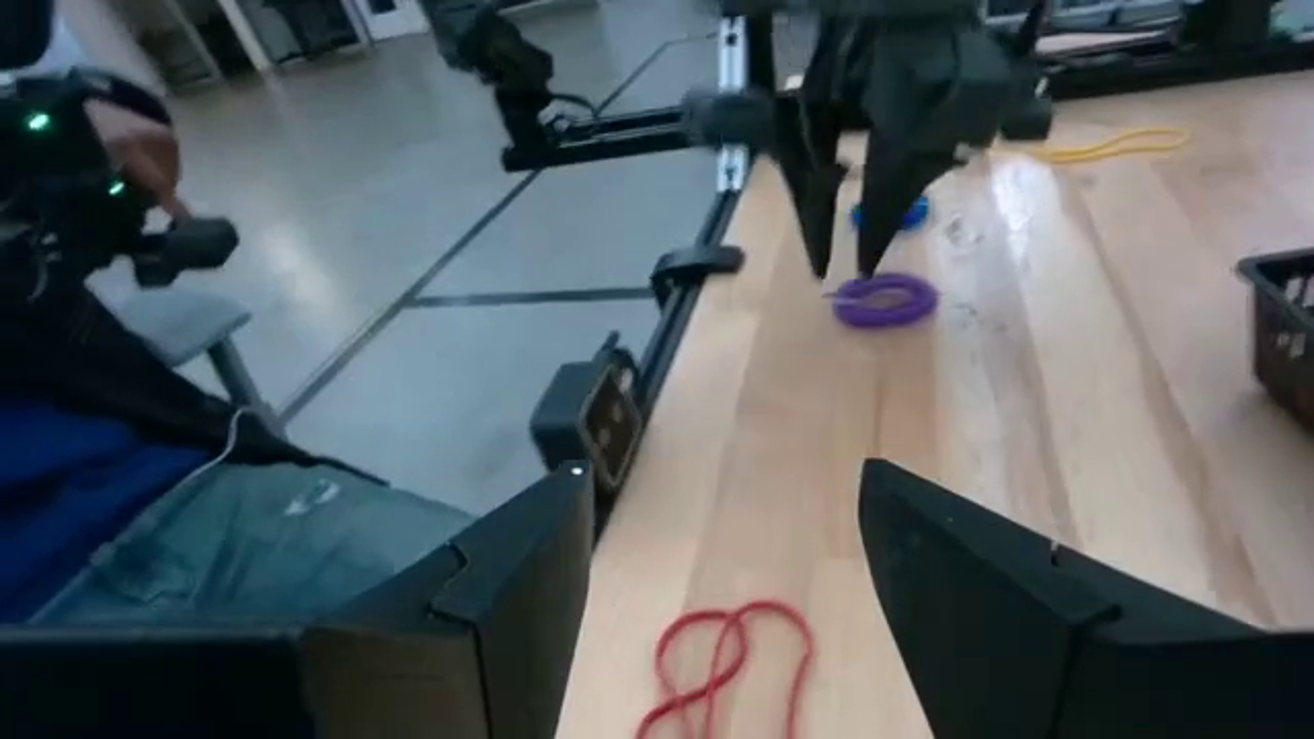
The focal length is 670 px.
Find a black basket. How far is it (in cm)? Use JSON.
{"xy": [1280, 274], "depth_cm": 25.1}
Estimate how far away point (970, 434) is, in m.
0.289
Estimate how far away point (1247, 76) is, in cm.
49.4
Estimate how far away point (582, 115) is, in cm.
73.7
